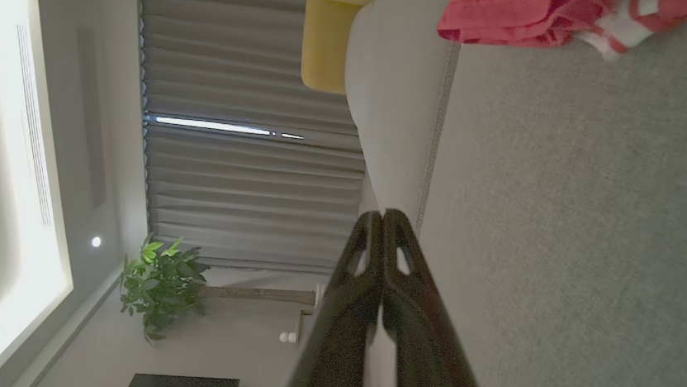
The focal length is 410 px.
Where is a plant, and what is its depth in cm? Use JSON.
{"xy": [163, 280], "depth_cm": 324.6}
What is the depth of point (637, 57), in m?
0.157
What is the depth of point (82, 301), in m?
3.424
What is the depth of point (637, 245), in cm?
14.9
